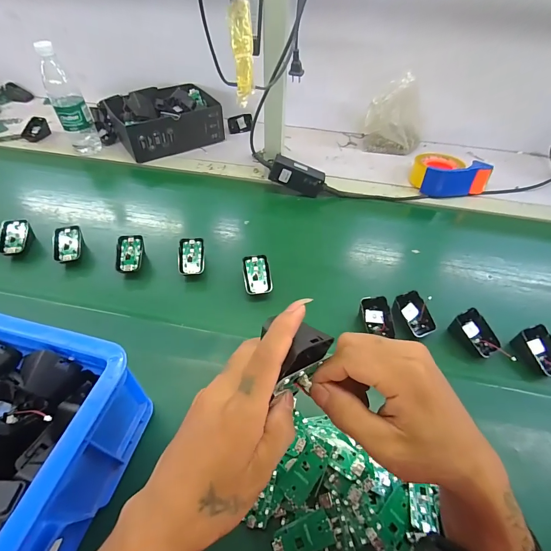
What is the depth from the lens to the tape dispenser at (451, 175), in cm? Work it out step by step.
Edges: (410, 170), (487, 184)
True span parallel to the image plane ~ 17.7 cm
Span in the image = sqrt((487 - 410)**2 + (184 - 170)**2) = 78 px
Focal length ~ 330 px
Distance = focal length * true span / span in the image = 330 * 17.7 / 78 = 74.9 cm
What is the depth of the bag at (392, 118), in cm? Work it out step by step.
Edges: (407, 72), (407, 154)
True span parallel to the image plane ~ 20.0 cm
Span in the image = 154 - 72 = 82 px
Distance = focal length * true span / span in the image = 330 * 20.0 / 82 = 80.5 cm
